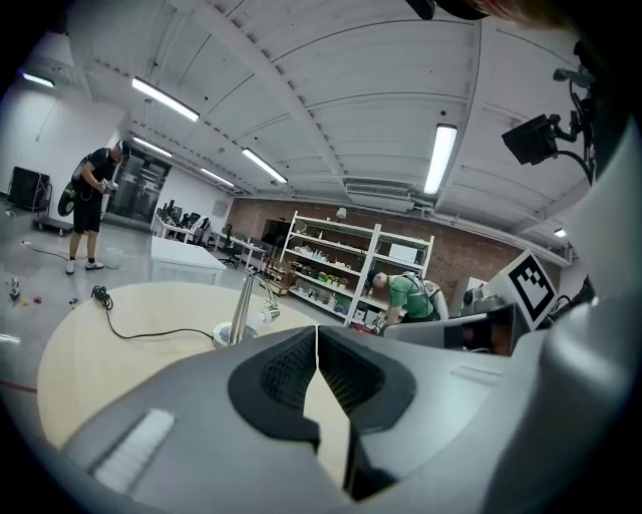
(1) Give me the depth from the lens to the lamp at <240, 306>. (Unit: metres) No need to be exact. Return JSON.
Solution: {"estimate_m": 0.4}
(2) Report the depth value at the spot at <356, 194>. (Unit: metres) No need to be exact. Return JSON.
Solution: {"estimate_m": 3.0}
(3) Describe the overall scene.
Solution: This is a wide, fisheye view of a large indoor workspace with a white ceiling and long lights. A pale round table with a black cable on it sits close to the gripper, and white shelves full of items stand near a brick wall. One person stands on the left looking down at something in their hands, while another bends over near the shelves.
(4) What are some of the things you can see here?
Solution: Round table, black cable, shelves, people, ceiling lights, gripper
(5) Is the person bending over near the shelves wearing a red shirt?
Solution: No, the shirt is green.
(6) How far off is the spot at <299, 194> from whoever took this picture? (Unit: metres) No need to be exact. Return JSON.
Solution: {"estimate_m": 4.6}
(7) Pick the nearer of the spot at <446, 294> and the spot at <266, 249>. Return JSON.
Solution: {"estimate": "spot at <446, 294>"}
